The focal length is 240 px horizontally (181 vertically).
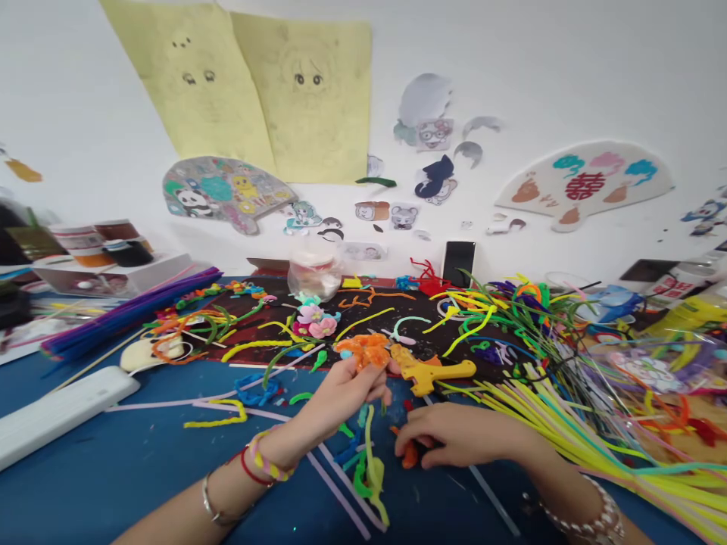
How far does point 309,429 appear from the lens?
20.9 centimetres

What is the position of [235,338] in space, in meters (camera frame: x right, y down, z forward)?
(-0.235, 0.163, 0.457)

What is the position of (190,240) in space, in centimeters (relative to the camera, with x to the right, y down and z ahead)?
(-47.4, -11.4, 70.3)

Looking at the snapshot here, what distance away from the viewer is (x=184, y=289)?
547mm

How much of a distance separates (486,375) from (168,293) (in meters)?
0.639

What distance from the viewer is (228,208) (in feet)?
2.038

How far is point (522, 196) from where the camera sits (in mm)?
504

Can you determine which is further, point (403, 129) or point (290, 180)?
point (290, 180)

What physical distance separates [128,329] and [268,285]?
0.886 ft

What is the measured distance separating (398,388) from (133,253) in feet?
2.241

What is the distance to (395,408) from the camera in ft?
1.072

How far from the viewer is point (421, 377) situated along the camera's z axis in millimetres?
339

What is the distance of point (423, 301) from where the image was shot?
55.0 centimetres

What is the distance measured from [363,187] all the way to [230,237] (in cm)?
40.3

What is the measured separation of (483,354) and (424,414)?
0.203 m

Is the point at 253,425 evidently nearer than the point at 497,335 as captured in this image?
Yes

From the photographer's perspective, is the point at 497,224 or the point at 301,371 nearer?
the point at 301,371

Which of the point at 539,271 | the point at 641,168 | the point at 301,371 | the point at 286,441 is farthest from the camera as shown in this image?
the point at 539,271

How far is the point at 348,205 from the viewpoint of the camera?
57.1 centimetres

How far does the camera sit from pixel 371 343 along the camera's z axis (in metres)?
0.248

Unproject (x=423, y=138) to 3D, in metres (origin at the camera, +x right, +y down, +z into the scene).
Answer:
(0.117, -0.337, 0.460)

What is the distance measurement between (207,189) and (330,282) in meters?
0.418

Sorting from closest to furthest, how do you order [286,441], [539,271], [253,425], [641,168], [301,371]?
[286,441], [253,425], [301,371], [641,168], [539,271]
